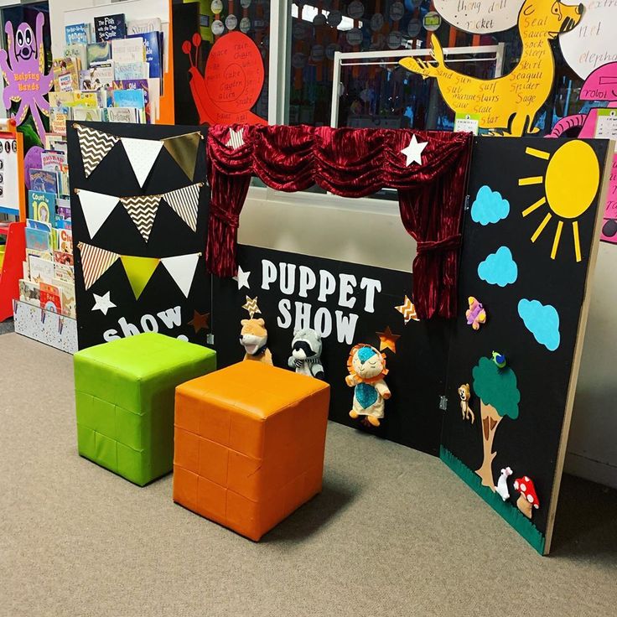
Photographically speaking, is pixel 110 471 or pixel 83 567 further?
pixel 110 471

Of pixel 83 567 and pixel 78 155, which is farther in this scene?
pixel 78 155

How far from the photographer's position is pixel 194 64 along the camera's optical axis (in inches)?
144

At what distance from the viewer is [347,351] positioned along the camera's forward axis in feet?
9.76

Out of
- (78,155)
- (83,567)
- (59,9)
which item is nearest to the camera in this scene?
(83,567)

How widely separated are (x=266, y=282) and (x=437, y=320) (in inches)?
35.8

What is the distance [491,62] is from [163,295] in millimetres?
2012

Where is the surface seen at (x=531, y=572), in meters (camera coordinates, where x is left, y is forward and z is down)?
(-0.75, 2.08, 0.89)

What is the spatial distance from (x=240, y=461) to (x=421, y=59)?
1994 millimetres

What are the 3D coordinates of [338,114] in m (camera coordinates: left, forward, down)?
(-0.16, 3.23, -1.02)

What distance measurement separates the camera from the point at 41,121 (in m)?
4.72

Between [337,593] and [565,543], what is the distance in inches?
35.6

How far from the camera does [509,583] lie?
6.64 ft

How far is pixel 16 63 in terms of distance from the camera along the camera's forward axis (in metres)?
4.79

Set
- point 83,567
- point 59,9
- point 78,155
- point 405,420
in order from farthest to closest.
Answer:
1. point 59,9
2. point 78,155
3. point 405,420
4. point 83,567

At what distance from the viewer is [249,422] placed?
6.89ft

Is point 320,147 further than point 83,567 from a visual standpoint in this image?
Yes

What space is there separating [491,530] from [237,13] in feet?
9.69

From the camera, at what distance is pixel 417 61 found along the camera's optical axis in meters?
2.89

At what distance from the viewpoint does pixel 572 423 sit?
2758 mm

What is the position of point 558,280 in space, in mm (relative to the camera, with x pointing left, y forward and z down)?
(-830, 2049, -93)

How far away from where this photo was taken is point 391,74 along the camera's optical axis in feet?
9.84

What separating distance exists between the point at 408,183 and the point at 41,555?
75.8 inches
